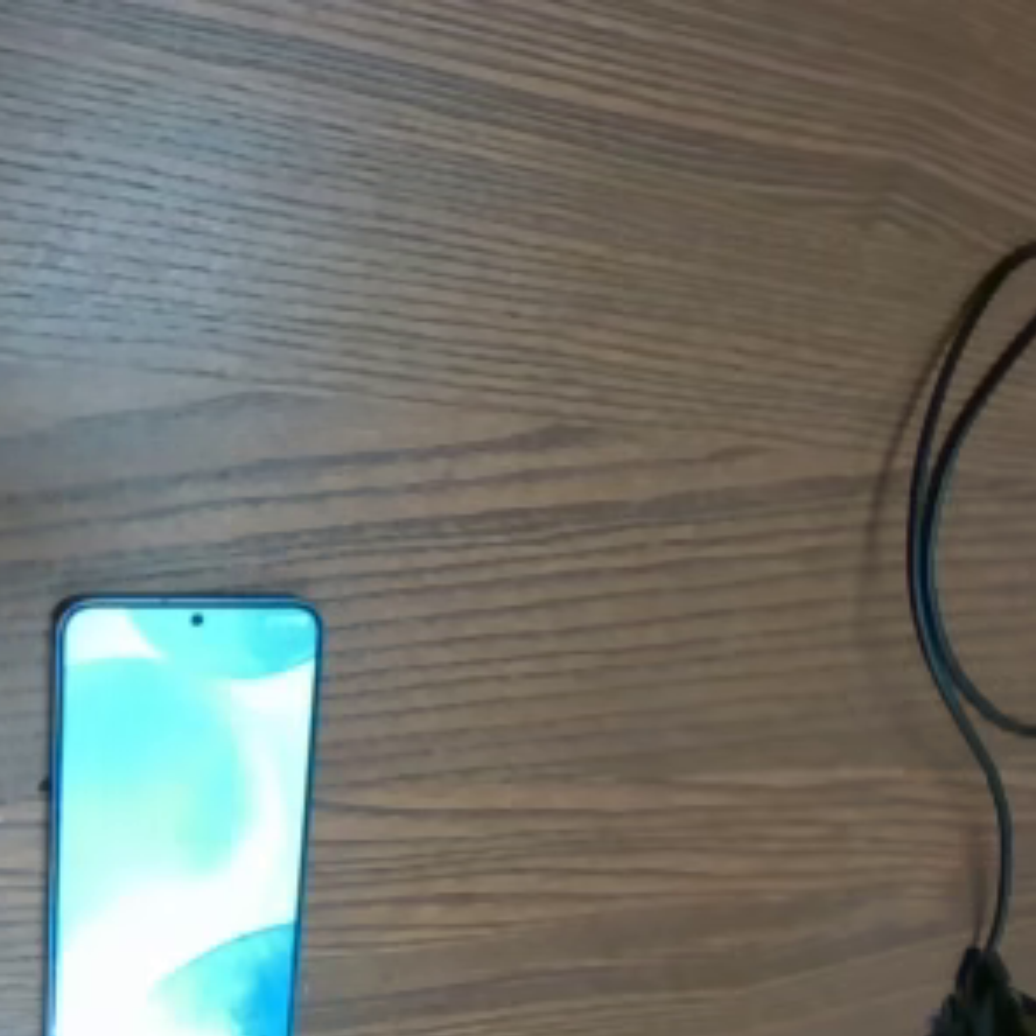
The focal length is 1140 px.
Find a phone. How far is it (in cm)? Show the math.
Location: (183, 684)
Opposite edges: (49, 856), (301, 859)
Span in the image = √((301 - 49)² + (859 - 856)²) = 252 px
Actual span ≈ 7.4 cm
Depth = focal length × actual span / span in the image = 1140 × 7.4 / 252 = 33.5 cm
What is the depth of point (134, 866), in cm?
32.7
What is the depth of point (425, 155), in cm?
32.2
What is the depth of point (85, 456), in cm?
30.3
